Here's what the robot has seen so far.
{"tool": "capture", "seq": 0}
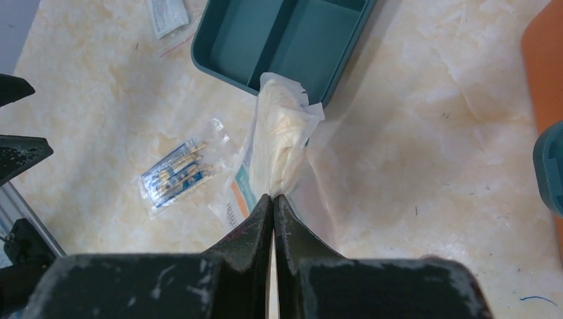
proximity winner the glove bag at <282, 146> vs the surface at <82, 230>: the glove bag at <282, 146>
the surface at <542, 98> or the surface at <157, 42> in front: the surface at <542, 98>
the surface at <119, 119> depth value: 37.2 centimeters
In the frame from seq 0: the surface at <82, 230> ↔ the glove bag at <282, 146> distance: 40.6 centimeters
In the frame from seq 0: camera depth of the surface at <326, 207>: 27.4 centimeters
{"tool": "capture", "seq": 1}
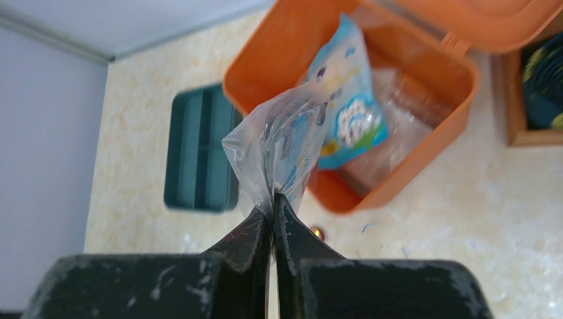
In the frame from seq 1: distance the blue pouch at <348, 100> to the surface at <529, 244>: 22.2 centimeters
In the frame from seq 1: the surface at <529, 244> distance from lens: 26.7 centimeters
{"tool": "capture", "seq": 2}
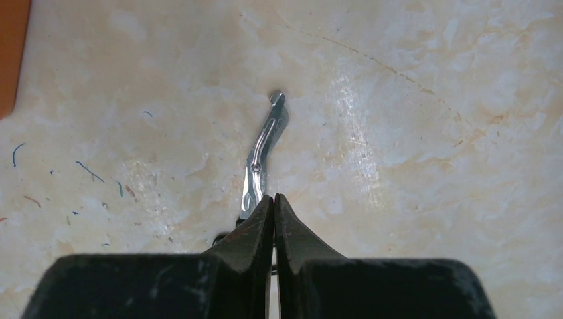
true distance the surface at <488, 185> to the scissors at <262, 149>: 17.2 centimeters
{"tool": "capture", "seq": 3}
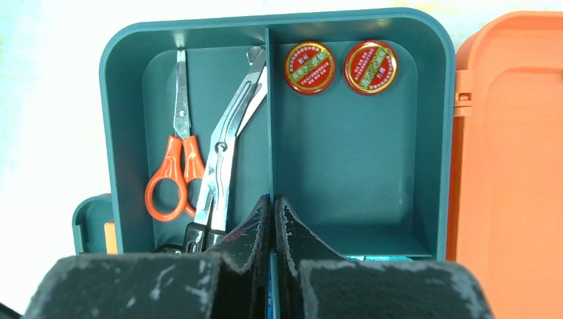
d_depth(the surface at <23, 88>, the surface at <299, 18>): 15.2 centimeters
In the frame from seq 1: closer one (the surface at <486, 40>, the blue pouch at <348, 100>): the surface at <486, 40>
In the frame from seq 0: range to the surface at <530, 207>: 21.6 centimeters
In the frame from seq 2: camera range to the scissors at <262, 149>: 20.8 centimeters
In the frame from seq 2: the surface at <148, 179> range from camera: 21.5 centimeters
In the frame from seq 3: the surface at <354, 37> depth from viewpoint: 13.7 centimeters
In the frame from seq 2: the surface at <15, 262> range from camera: 23.7 centimeters
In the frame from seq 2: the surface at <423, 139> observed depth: 20.5 centimeters
